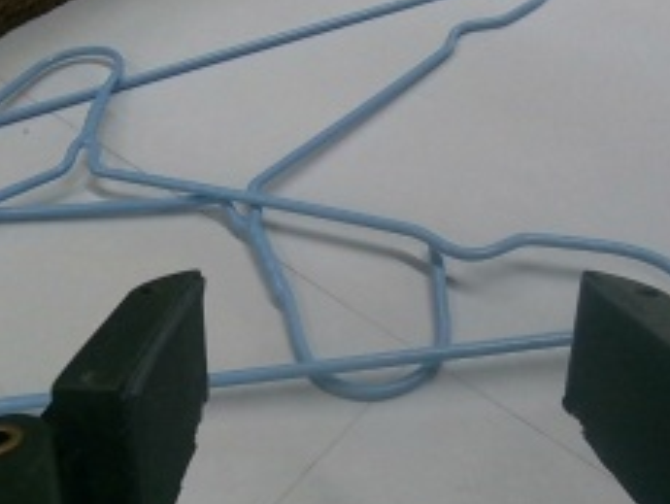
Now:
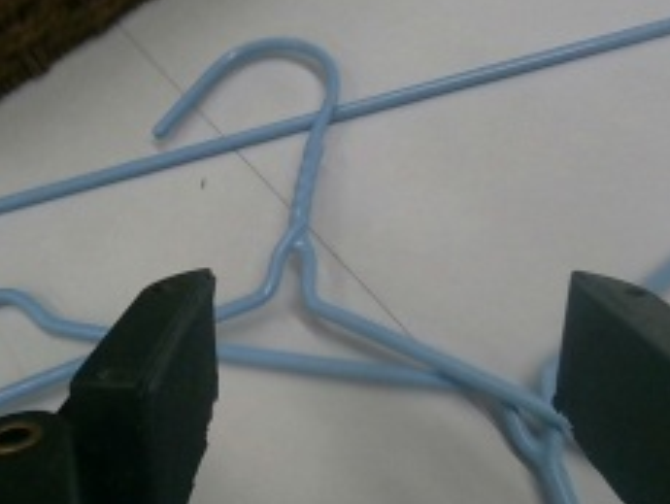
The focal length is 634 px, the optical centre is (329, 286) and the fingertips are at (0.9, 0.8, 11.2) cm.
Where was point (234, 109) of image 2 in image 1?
[50, 90]
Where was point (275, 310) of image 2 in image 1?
[75, 189]
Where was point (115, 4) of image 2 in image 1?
out of view
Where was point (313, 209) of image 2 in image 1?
[103, 134]
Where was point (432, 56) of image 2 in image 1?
[188, 51]
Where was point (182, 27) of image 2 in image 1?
[15, 54]
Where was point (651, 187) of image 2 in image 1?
[326, 94]
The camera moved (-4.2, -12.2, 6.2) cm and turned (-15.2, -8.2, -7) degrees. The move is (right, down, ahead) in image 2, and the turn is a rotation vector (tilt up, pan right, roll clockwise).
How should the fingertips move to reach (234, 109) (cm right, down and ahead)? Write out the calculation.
Same point in image 1: (50, 90)
Lens distortion: small
Corrected for the turn = (50, 90) rotated by (15.2, 8.2, 7) degrees = (162, -131)
Parallax in y = -131 - 109 = -240 px
Pixels from centre = -131 - 286 = -417 px
Depth = (focal length * move down - pixels from centre * move ahead) / parallax = (634 * (-12.2) - (-417) * 6.2) / (-240) = (-7734.8 - (-2585.4)) / (-240) = -5149.4 / (-240) = 21.5 cm
Right of the camera = (x - centre x) * depth / focal length = (234 - 329) * 21.5 / 634 = -3.2 cm
Down from the camera = (y - centre y) * depth / focal length = (109 - 286) * 21.5 / 634 = -6.0 cm
Offset = (right, down, depth) - fingertips = (-3.2, -6.0, 21.5) - (0.9, 0.8, 11.2) = (-4.1, -6.8, 10.3) cm
Would closing now pinch that exact spot? no
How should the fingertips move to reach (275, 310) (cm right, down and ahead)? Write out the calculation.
Same point in image 1: (75, 189)
Lens distortion: small
Corrected for the turn = (75, 189) rotated by (15.2, 8.2, 7) degrees = (183, -13)
Parallax in y = -13 - 310 = -323 px
Pixels from centre = -13 - 286 = -299 px
Depth = (focal length * move down - pixels from centre * move ahead) / parallax = (634 * (-12.2) - (-299) * 6.2) / (-323) = (-7734.8 - (-1853.8)) / (-323) = -5881 / (-323) = 18.2 cm
Right of the camera = (x - centre x) * depth / focal length = (275 - 329) * 18.2 / 634 = -1.6 cm
Down from the camera = (y - centre y) * depth / focal length = (310 - 286) * 18.2 / 634 = 0.7 cm
Offset = (right, down, depth) - fingertips = (-1.6, 0.7, 18.2) - (0.9, 0.8, 11.2) = (-2.5, -0.1, 7.0) cm
Would closing now pinch that exact spot? no
